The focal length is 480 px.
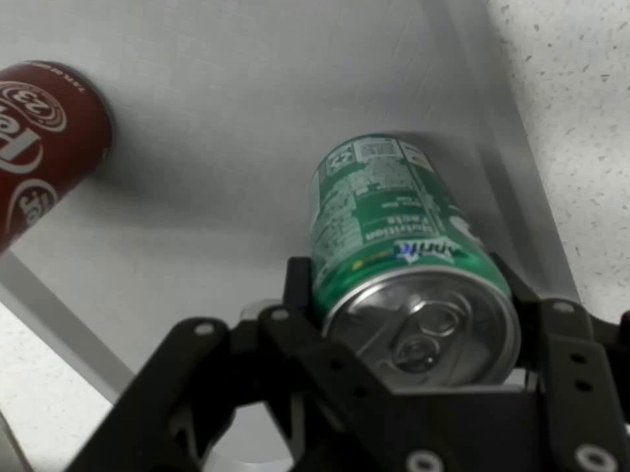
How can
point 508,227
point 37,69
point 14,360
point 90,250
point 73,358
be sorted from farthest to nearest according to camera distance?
1. point 14,360
2. point 73,358
3. point 90,250
4. point 508,227
5. point 37,69

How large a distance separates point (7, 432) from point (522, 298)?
0.437 metres

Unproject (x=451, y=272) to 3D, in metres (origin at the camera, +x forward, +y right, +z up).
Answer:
(0.125, 0.035, -0.009)

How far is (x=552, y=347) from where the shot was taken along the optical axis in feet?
0.323

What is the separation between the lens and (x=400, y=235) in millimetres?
134

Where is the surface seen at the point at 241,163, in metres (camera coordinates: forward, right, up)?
(0.240, -0.037, 0.036)

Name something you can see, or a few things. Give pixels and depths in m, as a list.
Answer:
- red can (4, 143): 0.166 m
- green can (389, 202): 0.149 m

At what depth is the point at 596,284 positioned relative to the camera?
0.866ft

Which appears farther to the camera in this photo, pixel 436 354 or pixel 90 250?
pixel 90 250

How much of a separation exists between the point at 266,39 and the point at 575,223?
0.177 meters

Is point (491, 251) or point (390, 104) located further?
point (491, 251)

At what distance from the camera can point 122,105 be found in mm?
228

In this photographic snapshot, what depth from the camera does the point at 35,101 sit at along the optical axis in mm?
189

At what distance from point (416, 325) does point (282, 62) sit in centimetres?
13.5

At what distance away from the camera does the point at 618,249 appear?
251 millimetres

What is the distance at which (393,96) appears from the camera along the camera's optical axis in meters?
0.215

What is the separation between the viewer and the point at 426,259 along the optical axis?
0.127 metres

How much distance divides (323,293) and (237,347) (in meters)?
0.030
